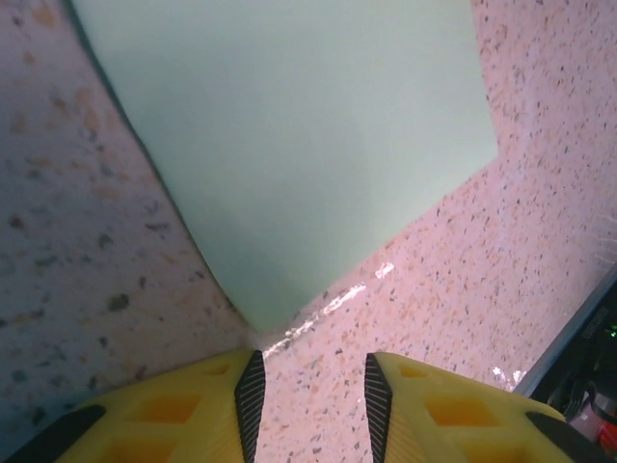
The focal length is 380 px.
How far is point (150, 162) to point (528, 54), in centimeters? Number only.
13.8
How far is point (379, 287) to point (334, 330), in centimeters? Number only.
2.0
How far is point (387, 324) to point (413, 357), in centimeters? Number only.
2.9
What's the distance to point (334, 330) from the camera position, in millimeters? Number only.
109
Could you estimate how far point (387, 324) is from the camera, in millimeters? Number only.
126
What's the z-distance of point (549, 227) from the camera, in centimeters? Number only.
19.8
